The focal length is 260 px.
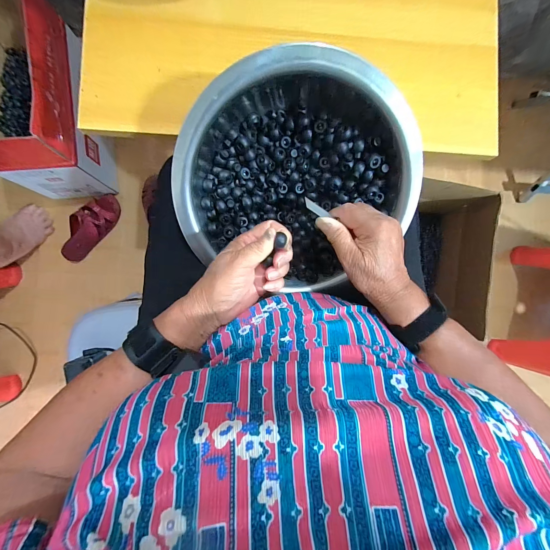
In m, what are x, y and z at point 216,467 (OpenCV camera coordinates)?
(-0.031, 0.103, 0.139)

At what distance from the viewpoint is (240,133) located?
33.8cm

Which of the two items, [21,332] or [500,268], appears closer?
[21,332]

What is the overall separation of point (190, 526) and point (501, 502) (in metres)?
0.152

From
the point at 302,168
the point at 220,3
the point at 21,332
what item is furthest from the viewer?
the point at 21,332

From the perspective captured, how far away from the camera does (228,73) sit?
25.4 cm

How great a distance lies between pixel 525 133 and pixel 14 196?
1.788 m

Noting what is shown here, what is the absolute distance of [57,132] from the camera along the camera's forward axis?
1.970 feet

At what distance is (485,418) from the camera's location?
16.3cm

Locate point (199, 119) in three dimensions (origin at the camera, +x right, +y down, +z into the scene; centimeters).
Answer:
(-8.0, -16.5, 27.6)

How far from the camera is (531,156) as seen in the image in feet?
3.290

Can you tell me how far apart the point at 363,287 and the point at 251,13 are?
0.571 metres

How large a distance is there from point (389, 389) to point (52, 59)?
0.950 meters

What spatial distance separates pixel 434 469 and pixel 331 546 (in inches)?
2.59

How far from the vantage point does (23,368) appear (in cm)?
78.8

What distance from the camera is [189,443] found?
14.6 cm

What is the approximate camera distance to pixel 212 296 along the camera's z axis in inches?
10.15

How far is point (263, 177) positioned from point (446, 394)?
1.009 feet

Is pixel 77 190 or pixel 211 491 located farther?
pixel 77 190

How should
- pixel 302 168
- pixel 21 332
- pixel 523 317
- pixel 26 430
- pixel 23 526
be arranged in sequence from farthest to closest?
pixel 523 317 → pixel 21 332 → pixel 302 168 → pixel 26 430 → pixel 23 526

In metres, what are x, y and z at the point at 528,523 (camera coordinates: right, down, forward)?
(0.117, 0.115, 0.120)

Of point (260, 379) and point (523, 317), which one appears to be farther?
point (523, 317)

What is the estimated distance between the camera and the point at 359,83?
0.263m
